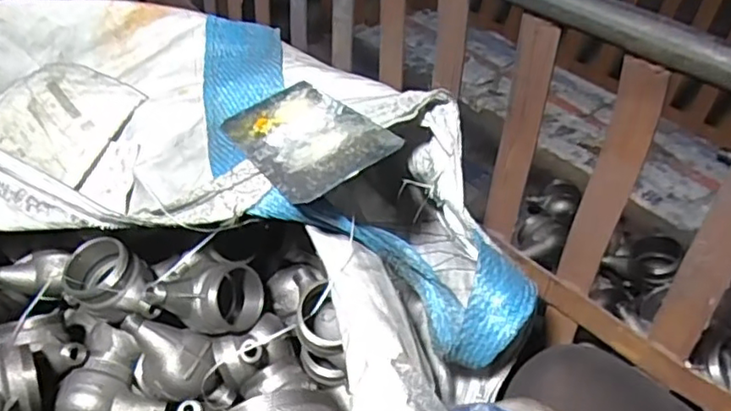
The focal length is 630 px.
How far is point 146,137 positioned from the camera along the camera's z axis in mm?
715

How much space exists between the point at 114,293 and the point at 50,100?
252mm

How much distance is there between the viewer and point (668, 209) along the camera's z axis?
130.3 cm

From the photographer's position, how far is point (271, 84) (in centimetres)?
73.1

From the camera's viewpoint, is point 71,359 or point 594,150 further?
point 594,150

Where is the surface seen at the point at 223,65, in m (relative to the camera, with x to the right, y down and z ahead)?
(-0.171, -0.168, 0.754)

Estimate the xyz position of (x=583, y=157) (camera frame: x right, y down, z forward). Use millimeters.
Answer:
(491, -108, 1412)

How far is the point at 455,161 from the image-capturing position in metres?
0.604

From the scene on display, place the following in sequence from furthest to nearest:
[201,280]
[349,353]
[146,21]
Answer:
[146,21] > [201,280] > [349,353]

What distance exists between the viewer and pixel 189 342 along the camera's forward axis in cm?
72.8

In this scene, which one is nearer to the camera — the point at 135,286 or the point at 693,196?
the point at 135,286

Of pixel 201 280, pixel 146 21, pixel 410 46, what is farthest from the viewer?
pixel 410 46

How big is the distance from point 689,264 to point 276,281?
0.483 m

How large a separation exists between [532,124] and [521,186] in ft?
0.239

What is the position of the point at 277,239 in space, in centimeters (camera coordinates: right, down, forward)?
(-11.0, 4.3, 78.1)

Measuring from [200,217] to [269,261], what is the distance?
0.183 metres

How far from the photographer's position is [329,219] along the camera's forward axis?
609 mm

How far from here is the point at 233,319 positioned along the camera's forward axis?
2.516 feet

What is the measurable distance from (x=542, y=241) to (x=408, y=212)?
16.36 inches

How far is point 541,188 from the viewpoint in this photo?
3.972 feet

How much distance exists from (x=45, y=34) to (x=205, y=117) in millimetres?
288

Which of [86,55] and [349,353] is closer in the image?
[349,353]

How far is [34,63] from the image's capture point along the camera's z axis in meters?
0.851
